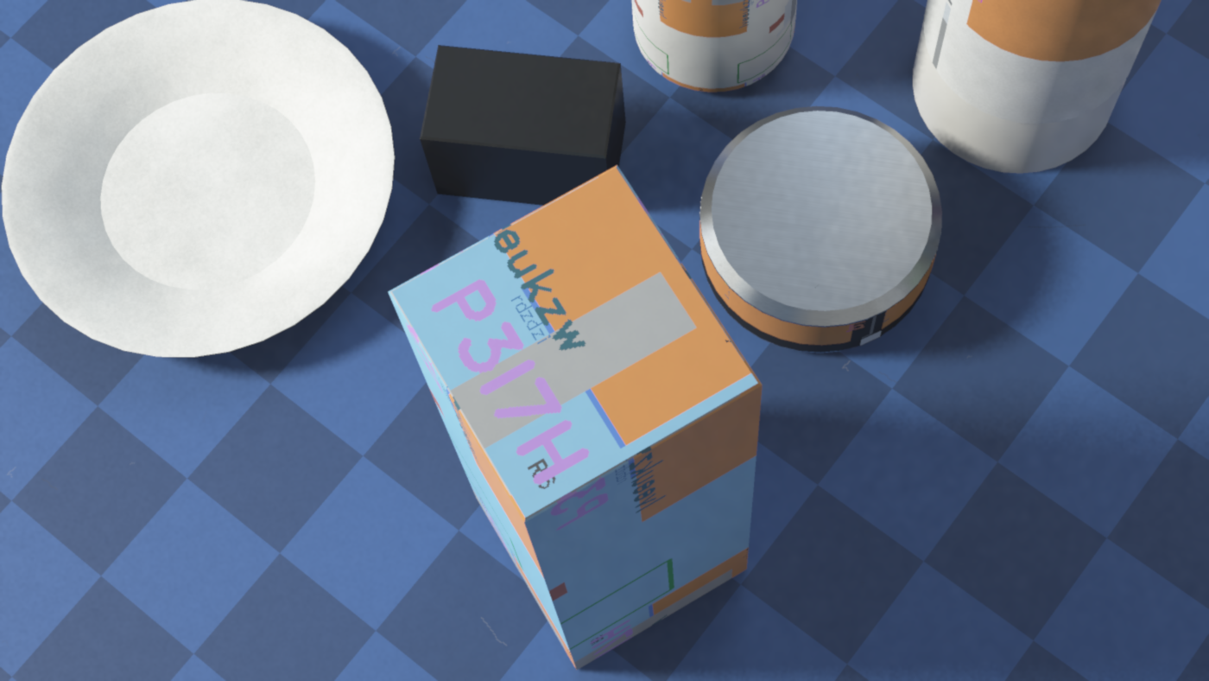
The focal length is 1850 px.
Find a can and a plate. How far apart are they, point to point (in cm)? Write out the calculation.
Can: pixel (819, 228), depth ~ 64.6 cm
Plate: pixel (198, 178), depth ~ 70.1 cm
Offset in the image plane ~ 23.0 cm
Depth offset = 70.1 - 64.6 = 5.5 cm
Distance = sqrt(offset in the image plane**2 + depth offset**2) = sqrt(23.0**2 + 5.5**2) = 23.6 cm
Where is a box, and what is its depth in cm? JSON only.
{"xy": [592, 410], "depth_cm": 45.8}
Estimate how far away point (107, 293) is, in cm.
67.7
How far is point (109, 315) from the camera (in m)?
0.670
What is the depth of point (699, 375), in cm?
46.0
